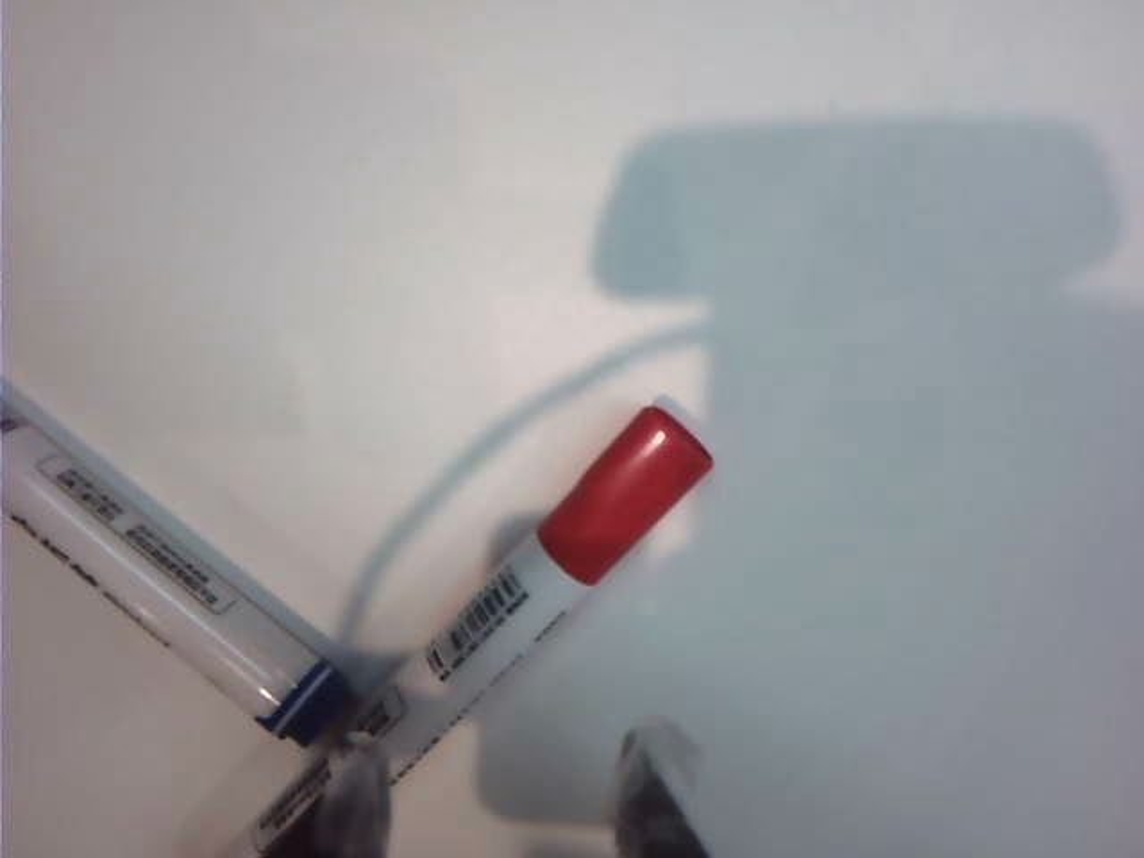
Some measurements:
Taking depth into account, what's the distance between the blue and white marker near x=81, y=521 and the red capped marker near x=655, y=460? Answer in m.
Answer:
~0.108 meters
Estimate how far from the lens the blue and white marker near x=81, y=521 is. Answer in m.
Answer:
~0.153 meters
